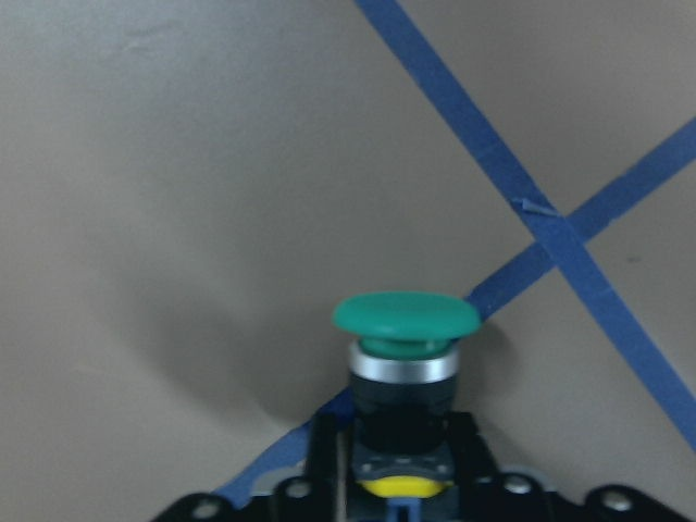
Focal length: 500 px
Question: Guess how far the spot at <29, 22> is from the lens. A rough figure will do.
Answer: 6 in

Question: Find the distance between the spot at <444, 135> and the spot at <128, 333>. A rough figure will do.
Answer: 5 in

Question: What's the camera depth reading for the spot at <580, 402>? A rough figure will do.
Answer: 6 in

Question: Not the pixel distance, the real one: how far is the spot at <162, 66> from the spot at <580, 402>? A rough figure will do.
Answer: 7 in

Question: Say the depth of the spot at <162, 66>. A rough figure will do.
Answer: 6 in

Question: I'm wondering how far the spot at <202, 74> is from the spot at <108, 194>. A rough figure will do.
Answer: 2 in

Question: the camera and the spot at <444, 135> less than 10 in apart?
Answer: yep

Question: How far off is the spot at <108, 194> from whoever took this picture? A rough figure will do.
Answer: 6 in

